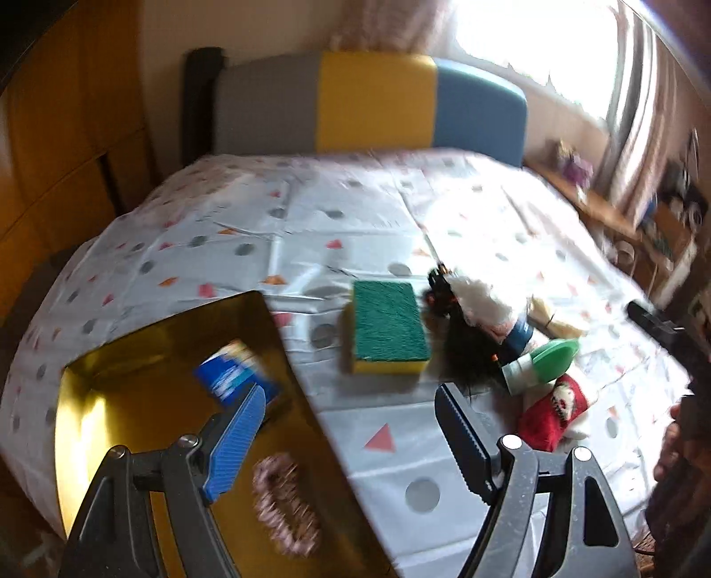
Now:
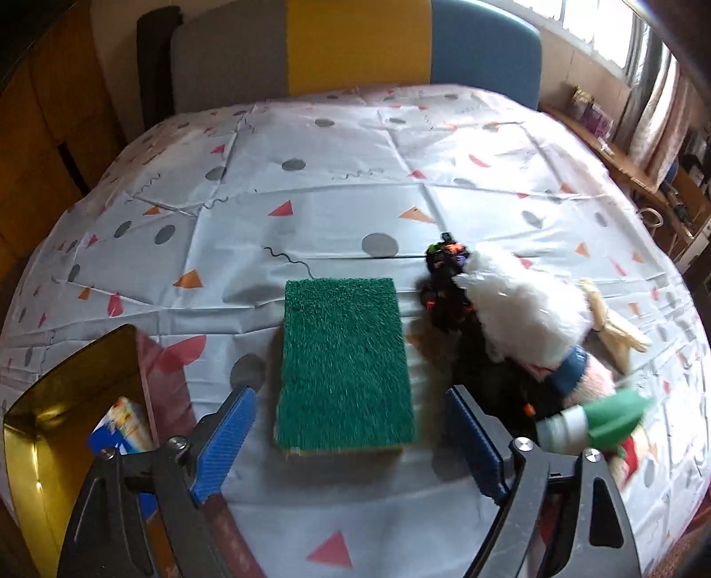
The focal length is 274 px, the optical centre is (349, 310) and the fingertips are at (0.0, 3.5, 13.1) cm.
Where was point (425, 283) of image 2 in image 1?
[427, 291]
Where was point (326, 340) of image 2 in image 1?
[378, 308]
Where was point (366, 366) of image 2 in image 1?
[401, 322]
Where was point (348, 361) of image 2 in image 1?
[391, 319]
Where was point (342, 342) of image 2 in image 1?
[387, 310]
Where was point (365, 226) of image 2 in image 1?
[389, 258]
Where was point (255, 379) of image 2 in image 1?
[329, 337]
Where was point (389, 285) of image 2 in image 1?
[409, 286]
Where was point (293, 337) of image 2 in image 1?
[360, 306]
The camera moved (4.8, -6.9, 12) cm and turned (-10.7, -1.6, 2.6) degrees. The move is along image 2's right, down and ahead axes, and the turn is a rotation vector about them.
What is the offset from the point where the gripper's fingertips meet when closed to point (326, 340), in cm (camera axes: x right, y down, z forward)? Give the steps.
Same point in image 1: (378, 308)
Lens distortion: small
With the camera's turn undone = (378, 308) rotated by (10.7, 1.6, -2.6) degrees = (385, 255)
Shift in y = 255 - 340 = -85 px
Pixels from centre = 255 - 310 = -55 px
Depth = (focal length * move down - pixels from centre * move ahead) / shift = (274 * (-6.9) - (-55) * 12) / (-85) = (-1890.6 - (-660)) / (-85) = -1230.6 / (-85) = 14.5 cm
Right of the camera = (x - centre x) * depth / focal length = (326 - 349) * 14.5 / 274 = -1.2 cm
Down from the camera = (y - centre y) * depth / focal length = (340 - 310) * 14.5 / 274 = 1.6 cm
From the fingertips = (right, down, depth) - fingertips = (-1.2, 1.6, 14.5) - (0.0, 3.5, 13.1) = (-1.2, -1.9, 1.4) cm
If I closed now, would that point be between the fingertips? no
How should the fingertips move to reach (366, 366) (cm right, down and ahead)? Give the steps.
Same point in image 1: (401, 322)
Lens distortion: small
With the camera's turn undone = (401, 322) rotated by (10.7, 1.6, -2.6) degrees = (409, 268)
Shift in y = 268 - 366 = -98 px
Pixels from centre = 268 - 310 = -42 px
Depth = (focal length * move down - pixels from centre * move ahead) / shift = (274 * (-6.9) - (-42) * 12) / (-98) = (-1890.6 - (-504)) / (-98) = -1386.6 / (-98) = 14.1 cm
Right of the camera = (x - centre x) * depth / focal length = (366 - 349) * 14.1 / 274 = 0.9 cm
Down from the camera = (y - centre y) * depth / focal length = (366 - 310) * 14.1 / 274 = 2.9 cm
From the fingertips = (right, down, depth) - fingertips = (0.9, 2.9, 14.1) - (0.0, 3.5, 13.1) = (0.9, -0.6, 1.0) cm
If I closed now, would that point be between the fingertips? maybe
